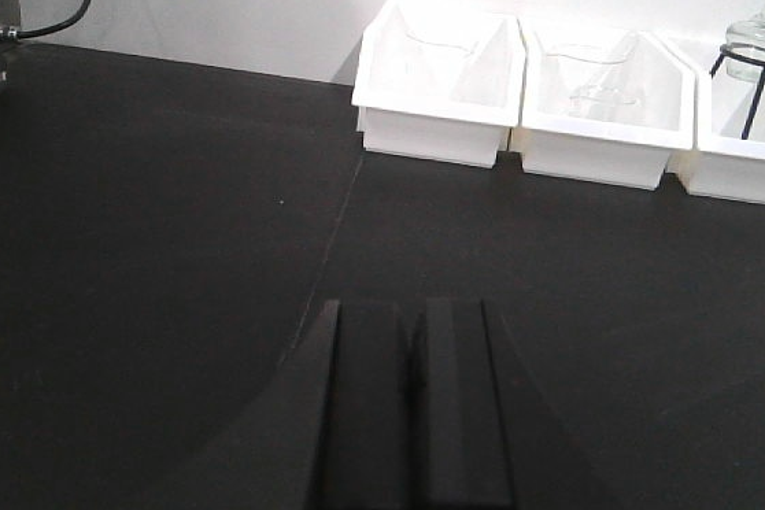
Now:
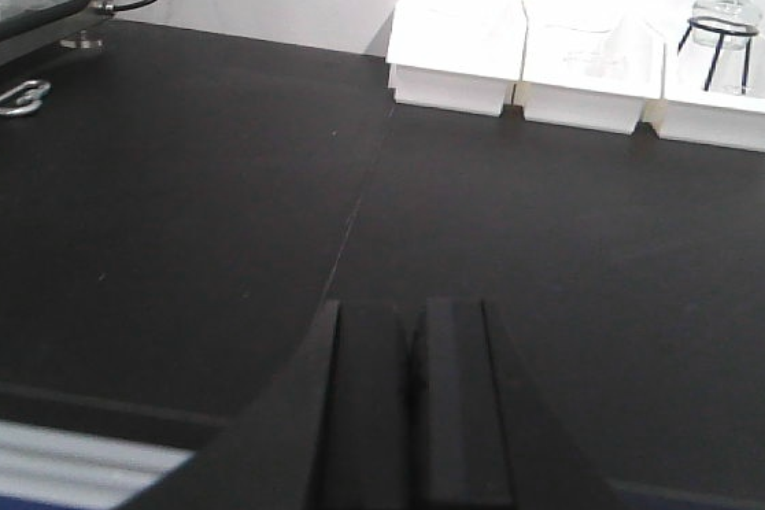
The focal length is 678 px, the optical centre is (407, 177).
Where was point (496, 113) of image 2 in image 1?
[489, 163]
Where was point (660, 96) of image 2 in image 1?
[691, 147]
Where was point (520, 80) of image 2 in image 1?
[518, 125]
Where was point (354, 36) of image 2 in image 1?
[319, 61]
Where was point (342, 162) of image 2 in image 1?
[287, 249]
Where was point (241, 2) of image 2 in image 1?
[184, 21]
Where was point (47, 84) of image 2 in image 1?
out of view
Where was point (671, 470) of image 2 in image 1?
out of view
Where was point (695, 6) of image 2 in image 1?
[730, 31]
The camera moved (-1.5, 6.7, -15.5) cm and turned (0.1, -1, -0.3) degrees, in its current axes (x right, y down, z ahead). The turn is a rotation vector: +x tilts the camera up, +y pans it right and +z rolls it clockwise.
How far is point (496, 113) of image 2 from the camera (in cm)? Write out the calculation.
In image 1: (489, 163)
Lens distortion: small
Corrected for the turn = (489, 163) rotated by (-0.1, 1, 0.3) degrees = (501, 165)
Parallax in y = 165 - 113 = 52 px
Pixels from centre = 165 - 177 = -12 px
Depth = (focal length * move down - pixels from centre * move ahead) / parallax = (678 * 6.7 - (-12) * (-15.5)) / 52 = (4542.6 - 186) / 52 = 4356.6 / 52 = 83.8 cm
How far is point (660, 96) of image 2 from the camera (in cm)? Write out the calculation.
In image 1: (691, 147)
Lens distortion: small
Corrected for the turn = (691, 147) rotated by (-0.1, 1, 0.3) degrees = (705, 149)
Parallax in y = 149 - 96 = 53 px
Pixels from centre = 149 - 177 = -28 px
Depth = (focal length * move down - pixels from centre * move ahead) / parallax = (678 * 6.7 - (-28) * (-15.5)) / 53 = (4542.6 - 434) / 53 = 4108.6 / 53 = 77.5 cm
